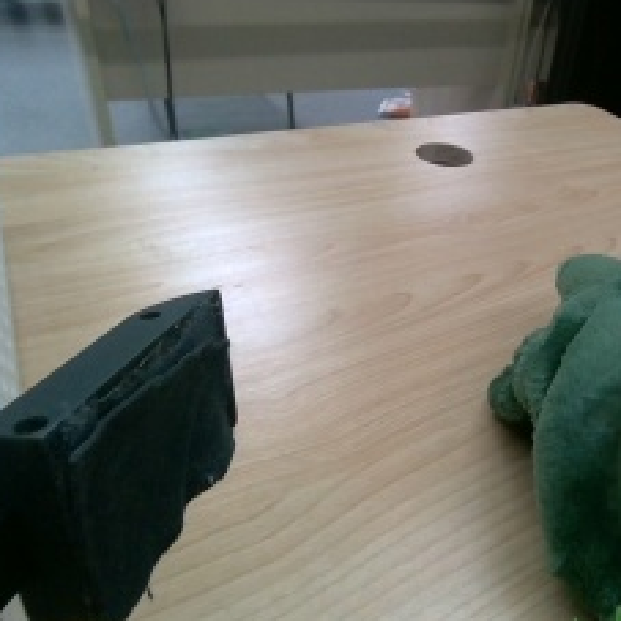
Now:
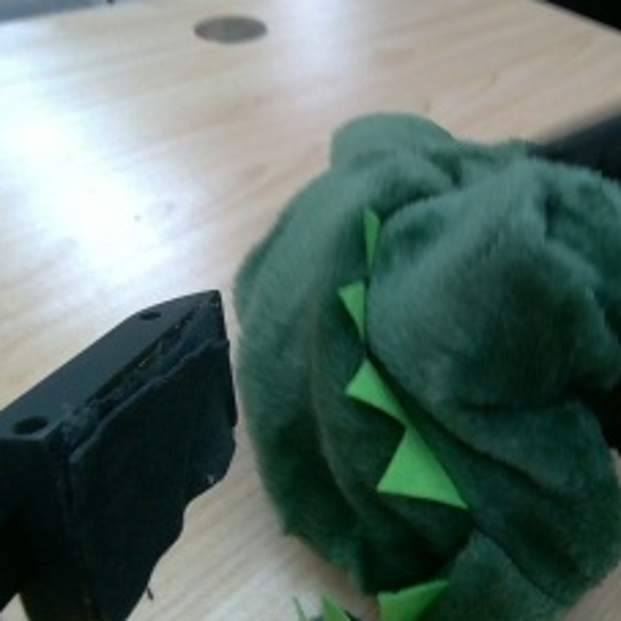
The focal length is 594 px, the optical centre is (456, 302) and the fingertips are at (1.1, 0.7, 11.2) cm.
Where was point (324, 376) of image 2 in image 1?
out of view
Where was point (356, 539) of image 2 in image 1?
out of view
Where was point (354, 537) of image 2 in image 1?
out of view
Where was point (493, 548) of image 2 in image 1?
out of view
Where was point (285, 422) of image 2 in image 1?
[582, 476]
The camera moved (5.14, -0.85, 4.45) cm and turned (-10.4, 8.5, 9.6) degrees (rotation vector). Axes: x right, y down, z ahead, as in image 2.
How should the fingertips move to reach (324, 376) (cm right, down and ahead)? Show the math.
Match in image 1: out of view, so can't triangulate
Depth by eye: about 12.8 cm
Right of the camera = (x - centre x) * depth / focal length = (324 - 456) * 12.8 / 594 = -2.8 cm
Down from the camera = (y - centre y) * depth / focal length = (376 - 302) * 12.8 / 594 = 1.6 cm
Offset = (right, down, depth) - fingertips = (-2.8, 1.6, 12.8) - (1.1, 0.7, 11.2) = (-3.9, 0.9, 1.6) cm
Would the fingertips close on that exact spot? maybe
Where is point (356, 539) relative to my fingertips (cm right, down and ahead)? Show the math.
Match in image 1: out of view, so can't triangulate
Depth by eye: about 14.4 cm
Right of the camera = (x - centre x) * depth / focal length = (356 - 456) * 14.4 / 594 = -2.4 cm
Down from the camera = (y - centre y) * depth / focal length = (539 - 302) * 14.4 / 594 = 5.7 cm
Offset = (right, down, depth) - fingertips = (-2.4, 5.7, 14.4) - (1.1, 0.7, 11.2) = (-3.5, 5.0, 3.2) cm
Would the fingertips close on that exact spot? no
